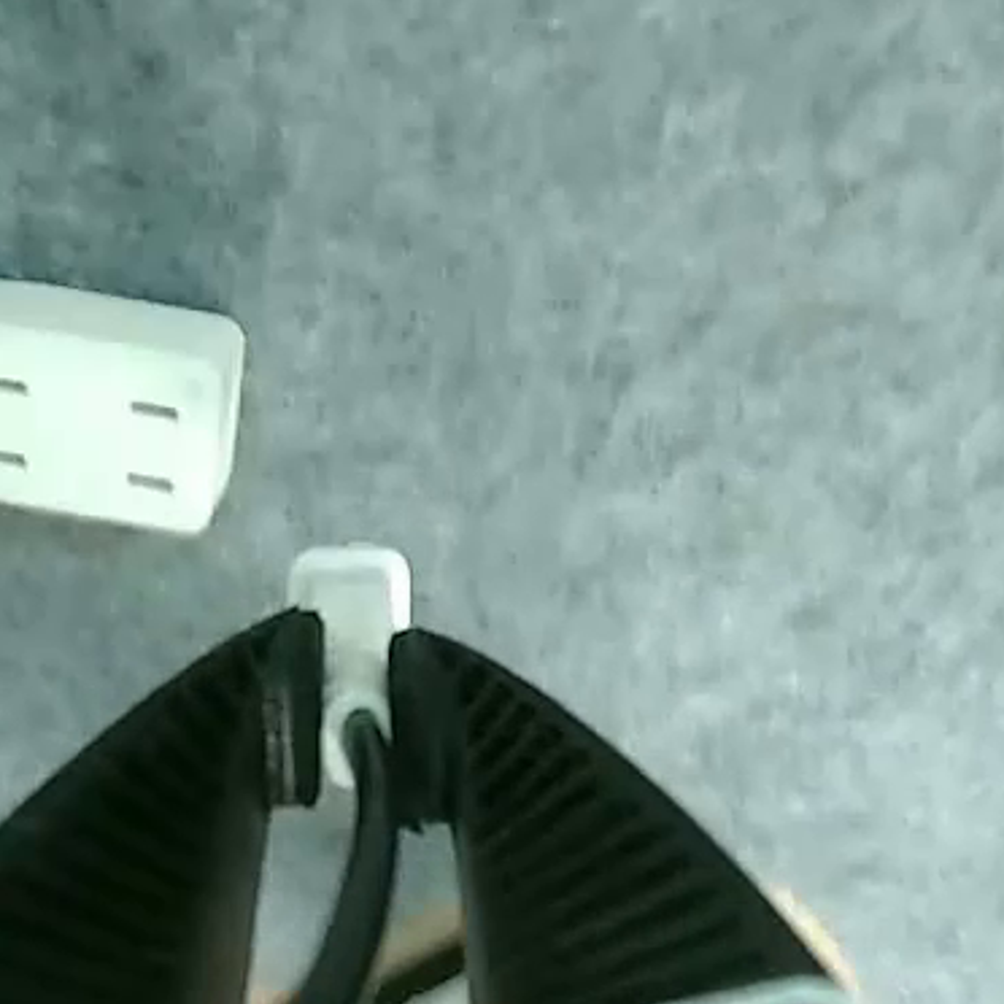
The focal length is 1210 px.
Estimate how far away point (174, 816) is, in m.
0.092
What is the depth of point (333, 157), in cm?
18.1
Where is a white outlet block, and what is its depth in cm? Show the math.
Location: (60, 408)
Endpoints: (24, 506), (61, 288)
Size in the image = sqrt((61 - 24)^2 + (506 - 288)^2) = 221 px
Real size: about 3.4 cm
Depth = focal length * real size / size in the image = 1210 * 3.4 / 221 = 18.6 cm
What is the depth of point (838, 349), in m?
0.197
